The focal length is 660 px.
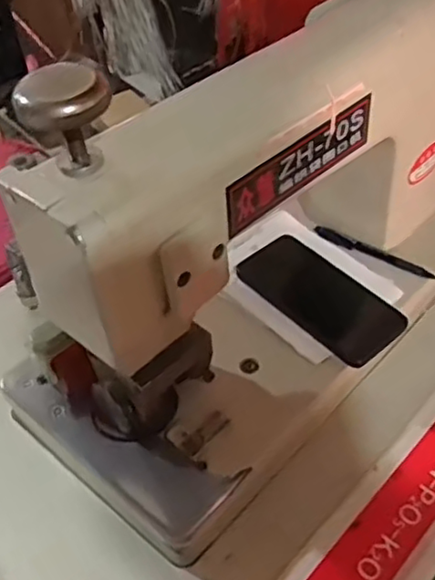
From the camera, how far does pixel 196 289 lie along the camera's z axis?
439 millimetres

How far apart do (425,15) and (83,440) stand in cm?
45.5

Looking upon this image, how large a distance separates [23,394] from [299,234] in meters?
0.31

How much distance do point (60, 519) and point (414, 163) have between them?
1.499 feet

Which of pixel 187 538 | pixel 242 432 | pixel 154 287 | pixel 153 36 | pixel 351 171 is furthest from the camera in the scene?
pixel 153 36

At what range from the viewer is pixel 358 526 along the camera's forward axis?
523 mm

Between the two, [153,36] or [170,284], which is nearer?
[170,284]

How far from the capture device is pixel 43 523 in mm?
539

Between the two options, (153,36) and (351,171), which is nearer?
(351,171)

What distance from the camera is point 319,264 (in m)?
0.66

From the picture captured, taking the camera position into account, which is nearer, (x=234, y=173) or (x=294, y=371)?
(x=234, y=173)

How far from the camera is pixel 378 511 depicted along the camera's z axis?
0.53 metres

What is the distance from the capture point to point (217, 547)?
52.0 centimetres

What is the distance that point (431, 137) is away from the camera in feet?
2.13

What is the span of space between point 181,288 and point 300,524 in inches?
9.67

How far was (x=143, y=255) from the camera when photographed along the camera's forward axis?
15.88 inches

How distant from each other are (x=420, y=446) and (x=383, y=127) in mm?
287

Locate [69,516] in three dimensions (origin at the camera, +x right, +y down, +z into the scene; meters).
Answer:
(-0.122, 0.188, 0.544)

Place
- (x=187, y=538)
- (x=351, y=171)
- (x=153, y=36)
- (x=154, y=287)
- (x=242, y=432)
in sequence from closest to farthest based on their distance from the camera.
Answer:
(x=154, y=287) → (x=187, y=538) → (x=242, y=432) → (x=351, y=171) → (x=153, y=36)

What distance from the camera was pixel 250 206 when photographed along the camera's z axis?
46.2 cm

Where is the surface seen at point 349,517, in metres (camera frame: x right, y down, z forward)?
(0.110, 0.189, 0.532)

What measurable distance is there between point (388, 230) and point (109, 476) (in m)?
0.36

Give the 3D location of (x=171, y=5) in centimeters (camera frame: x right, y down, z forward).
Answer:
(-9.7, -61.1, 145.1)
